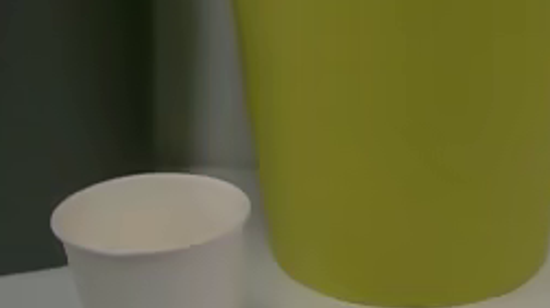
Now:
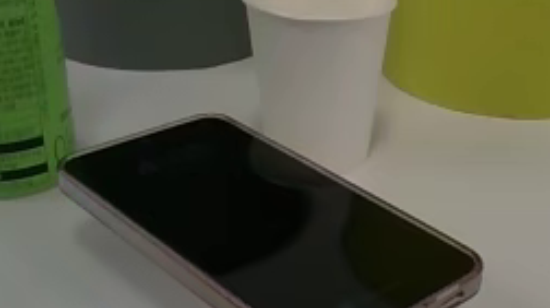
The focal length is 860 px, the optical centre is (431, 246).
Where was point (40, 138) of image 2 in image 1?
out of view
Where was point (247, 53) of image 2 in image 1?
hidden
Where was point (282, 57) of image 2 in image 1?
[105, 296]
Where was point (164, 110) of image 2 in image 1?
out of view
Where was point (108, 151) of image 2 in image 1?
out of view
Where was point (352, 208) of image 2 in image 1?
out of view
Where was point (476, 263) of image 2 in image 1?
out of view
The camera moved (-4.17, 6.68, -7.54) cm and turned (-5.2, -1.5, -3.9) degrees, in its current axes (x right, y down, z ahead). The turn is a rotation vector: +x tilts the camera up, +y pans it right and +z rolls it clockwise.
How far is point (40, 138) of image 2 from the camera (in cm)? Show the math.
Match in image 1: out of view, so can't triangulate
Depth ≈ 37.4 cm
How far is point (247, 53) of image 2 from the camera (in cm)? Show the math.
Match in image 1: hidden, so can't triangulate
Depth ≈ 55.5 cm
